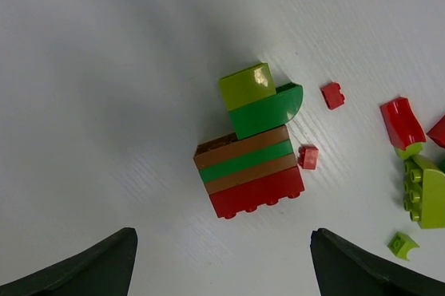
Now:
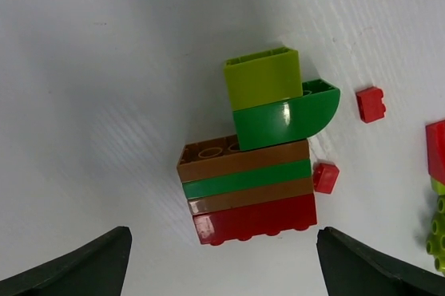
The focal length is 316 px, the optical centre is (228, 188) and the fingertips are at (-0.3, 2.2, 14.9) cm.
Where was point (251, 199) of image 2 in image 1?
[251, 176]
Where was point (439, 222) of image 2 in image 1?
[407, 182]
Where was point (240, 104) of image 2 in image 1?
[232, 105]
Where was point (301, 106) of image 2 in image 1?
[276, 101]
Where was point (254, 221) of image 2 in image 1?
[256, 193]
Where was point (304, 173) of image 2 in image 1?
[288, 151]
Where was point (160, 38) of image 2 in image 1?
[171, 69]
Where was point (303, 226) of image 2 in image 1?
[295, 194]
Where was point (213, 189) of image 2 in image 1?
[221, 172]
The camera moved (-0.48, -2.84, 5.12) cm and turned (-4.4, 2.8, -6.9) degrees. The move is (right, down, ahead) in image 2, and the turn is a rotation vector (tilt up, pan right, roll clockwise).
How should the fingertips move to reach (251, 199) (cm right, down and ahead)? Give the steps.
Same point in image 1: (251, 176)
Lens distortion: small
Corrected for the turn = (251, 176) rotated by (4.4, -2.8, 6.9) degrees = (238, 154)
Disparity in y = 154 - 199 = -45 px
Pixels from centre = 154 - 188 = -34 px
Depth = (focal length × move down - pixels from centre × move ahead) / disparity = (316 × (-2.84) - (-34) × 5.12) / (-45) = (-897.44 - (-174.08)) / (-45) = -723.36 / (-45) = 16.1 cm
Right of the camera = (x - centre x) × depth / focal length = (251 - 228) × 16.1 / 316 = 1.2 cm
Down from the camera = (y - centre y) × depth / focal length = (199 - 188) × 16.1 / 316 = 0.6 cm
From the fingertips = (right, down, depth) - fingertips = (1.2, 0.6, 16.1) - (-0.3, 2.2, 14.9) = (1.5, -1.6, 1.2) cm
Between the fingers? no
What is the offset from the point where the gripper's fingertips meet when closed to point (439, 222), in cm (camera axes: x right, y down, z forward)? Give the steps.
Same point in image 1: (407, 182)
Lens distortion: small
Corrected for the turn = (407, 182) rotated by (4.4, -2.8, 6.9) degrees = (388, 178)
Disparity in x = 388 - 439 = -51 px
Pixels from centre = 388 - 228 = 160 px
Depth = (focal length × move right - pixels from centre × move ahead) / disparity = (316 × (-0.48) - 160 × 5.12) / (-51) = (-151.68 - 819.2) / (-51) = -970.88 / (-51) = 19.0 cm
Right of the camera ≈ 12.9 cm
Down from the camera ≈ 2.1 cm
From the fingertips = (right, down, depth) - fingertips = (12.9, 2.1, 19.0) - (-0.3, 2.2, 14.9) = (13.2, -0.1, 4.1) cm
Between the fingers? no
